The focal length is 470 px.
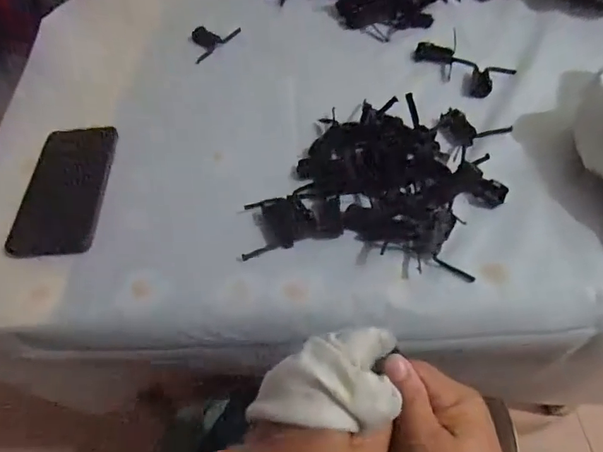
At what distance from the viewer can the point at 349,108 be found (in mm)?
527

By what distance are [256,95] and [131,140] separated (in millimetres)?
155

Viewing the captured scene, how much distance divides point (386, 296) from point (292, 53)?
0.351 meters

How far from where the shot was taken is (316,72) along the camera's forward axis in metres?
0.566

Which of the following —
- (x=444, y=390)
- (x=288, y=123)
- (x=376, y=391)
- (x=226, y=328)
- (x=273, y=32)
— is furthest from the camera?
(x=273, y=32)

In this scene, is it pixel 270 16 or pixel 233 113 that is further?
pixel 270 16

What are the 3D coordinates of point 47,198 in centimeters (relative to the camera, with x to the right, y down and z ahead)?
(-25.2, -2.7, 44.9)

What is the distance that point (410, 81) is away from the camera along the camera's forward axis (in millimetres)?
560

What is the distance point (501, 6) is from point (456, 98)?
209 mm

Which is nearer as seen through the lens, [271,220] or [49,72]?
[271,220]

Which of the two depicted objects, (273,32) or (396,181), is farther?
(273,32)

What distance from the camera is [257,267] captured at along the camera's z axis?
0.407m

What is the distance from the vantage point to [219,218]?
437 mm

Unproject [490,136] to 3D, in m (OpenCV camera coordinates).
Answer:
(0.197, -0.094, 0.503)

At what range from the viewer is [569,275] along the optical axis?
0.394 meters

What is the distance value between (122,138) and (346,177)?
0.827ft

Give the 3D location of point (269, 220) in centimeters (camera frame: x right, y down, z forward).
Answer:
(-3.0, -0.6, 43.3)

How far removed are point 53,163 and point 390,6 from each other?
1.594 ft

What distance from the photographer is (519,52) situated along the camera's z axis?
0.600 metres

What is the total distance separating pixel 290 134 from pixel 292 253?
159 mm

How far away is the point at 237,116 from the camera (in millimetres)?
534

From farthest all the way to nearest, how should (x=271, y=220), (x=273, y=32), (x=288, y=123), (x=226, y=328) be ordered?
(x=273, y=32) → (x=288, y=123) → (x=271, y=220) → (x=226, y=328)

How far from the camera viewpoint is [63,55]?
0.580 meters
